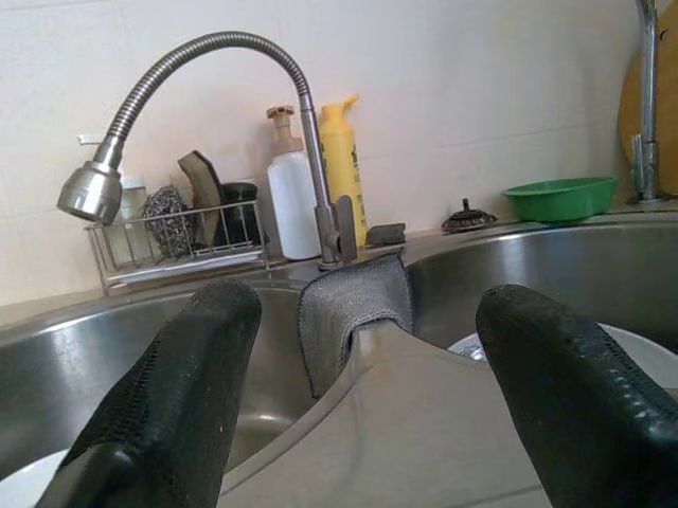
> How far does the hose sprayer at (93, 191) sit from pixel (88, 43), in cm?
32.9 centimetres.
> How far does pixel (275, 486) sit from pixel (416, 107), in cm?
54.8 centimetres.
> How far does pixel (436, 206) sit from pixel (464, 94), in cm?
16.2 centimetres.
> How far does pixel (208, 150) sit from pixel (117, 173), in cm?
24.6 centimetres.
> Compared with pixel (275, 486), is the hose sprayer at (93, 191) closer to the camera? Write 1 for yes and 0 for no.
0
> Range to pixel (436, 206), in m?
0.630 metres.
